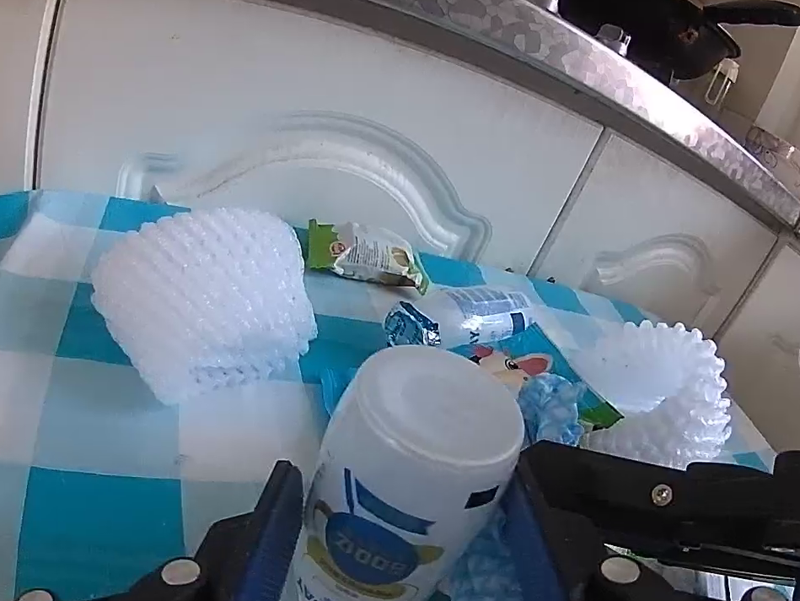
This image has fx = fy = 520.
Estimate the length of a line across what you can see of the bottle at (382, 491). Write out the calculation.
Real size: about 3.9 cm
Endpoints: (316, 461), (477, 535)
Apparent size = sqrt((477 - 316)^2 + (535 - 461)^2) = 177 px
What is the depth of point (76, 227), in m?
0.254
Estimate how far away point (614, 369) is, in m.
0.228
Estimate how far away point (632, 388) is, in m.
0.215
